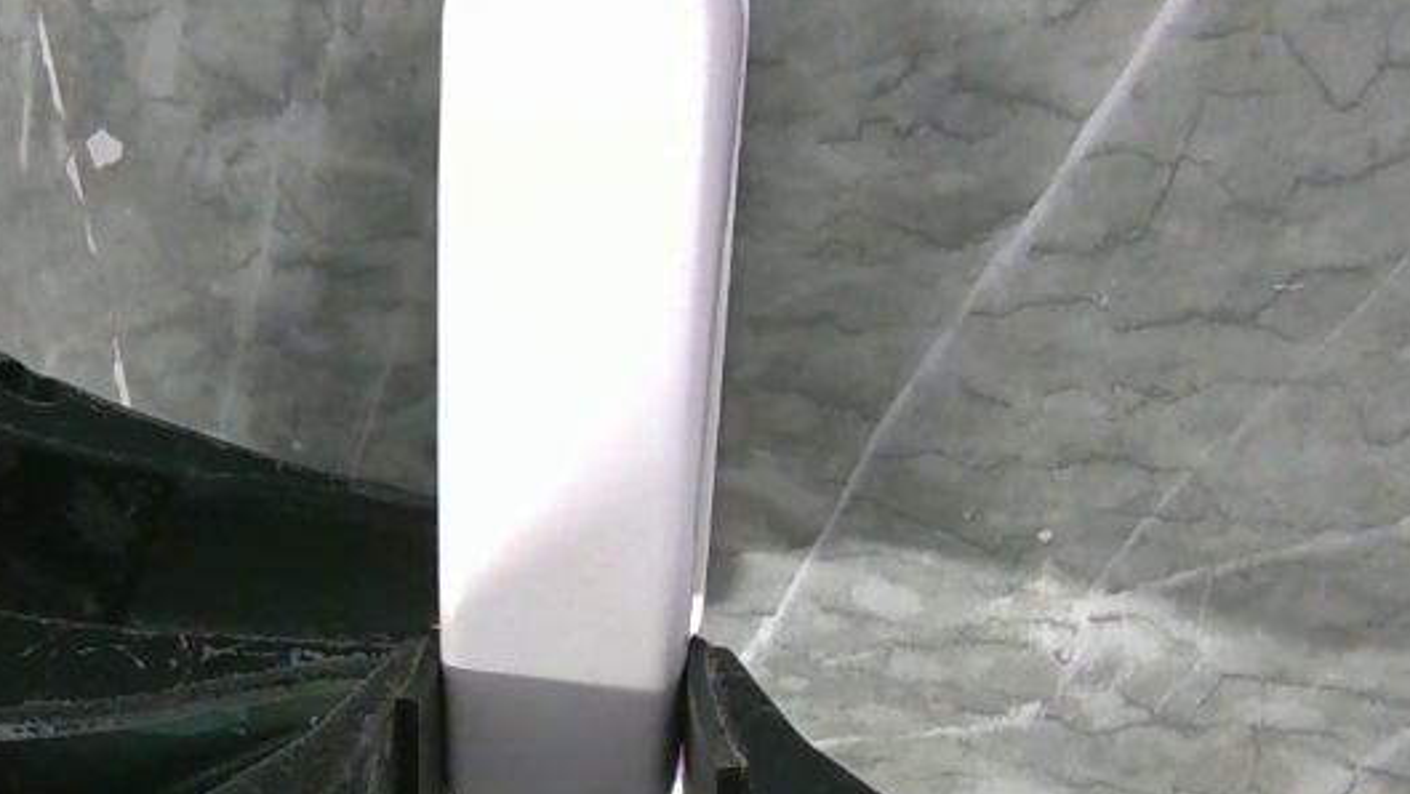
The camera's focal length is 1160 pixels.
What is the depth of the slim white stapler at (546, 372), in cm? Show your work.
Physical size ≈ 2.9 cm
Edge pixels: (437, 367), (719, 381)
Size in pixels = sqrt((719 - 437)^2 + (381 - 367)^2) = 282 px
Depth = focal length * physical size / size in pixels = 1160 * 2.9 / 282 = 11.9 cm
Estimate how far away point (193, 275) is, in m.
0.204
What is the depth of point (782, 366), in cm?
16.0
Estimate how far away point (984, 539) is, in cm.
15.8
